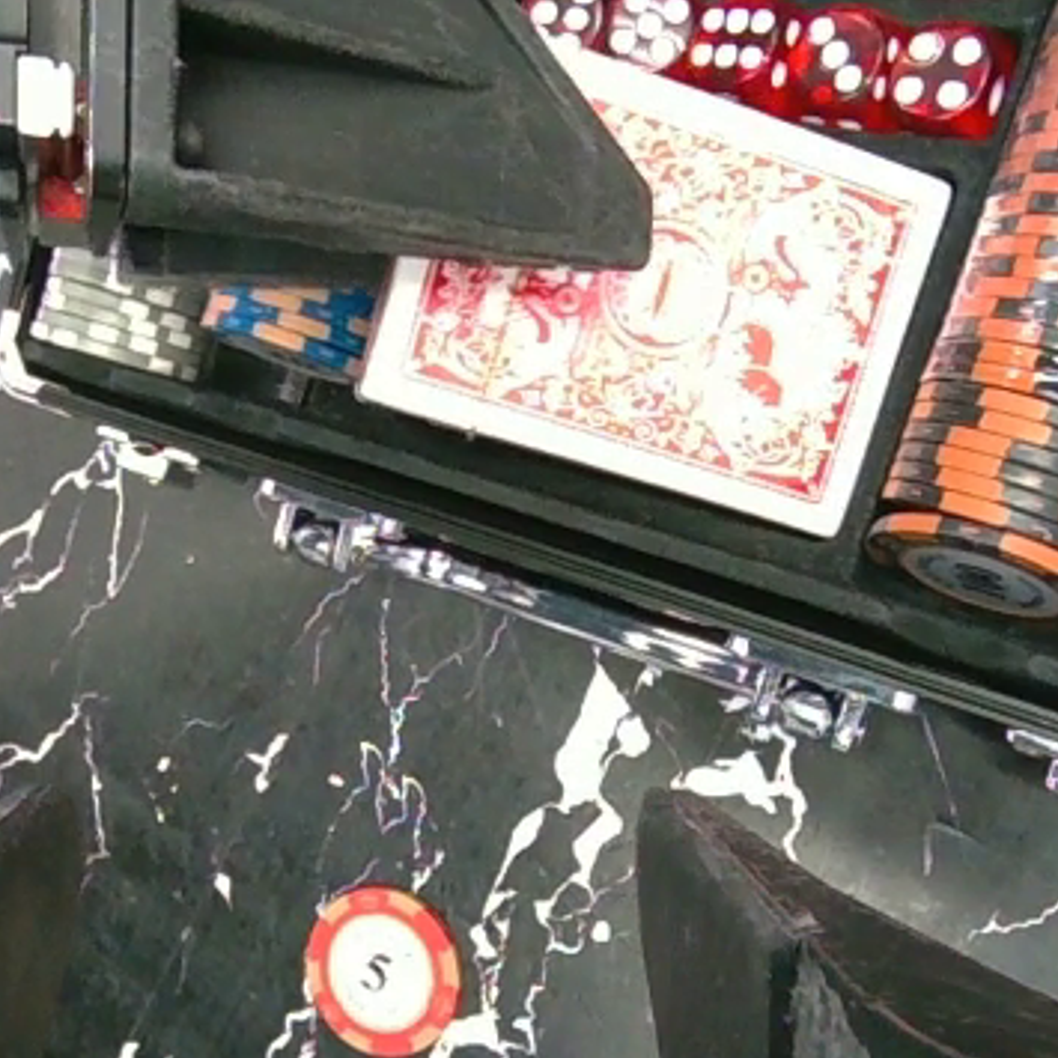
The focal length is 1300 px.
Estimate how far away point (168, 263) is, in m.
0.227
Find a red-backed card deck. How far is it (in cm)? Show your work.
Pixel: (689, 371)
Edge pixels: (596, 467), (715, 98)
Size in the image = √((715 - 596)² + (467 - 98)²) = 388 px
Actual size ≈ 6.9 cm
Depth = focal length · actual size / size in the image = 1300 · 6.9 / 388 = 23.1 cm
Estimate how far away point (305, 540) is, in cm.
26.8
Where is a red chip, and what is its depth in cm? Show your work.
Pixel: (382, 952)
Edge pixels: (382, 886), (382, 1056)
Size in the image = 1056 - 886 = 170 px
Actual size ≈ 4.0 cm
Depth = focal length · actual size / size in the image = 1300 · 4.0 / 170 = 30.6 cm
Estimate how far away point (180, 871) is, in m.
0.330
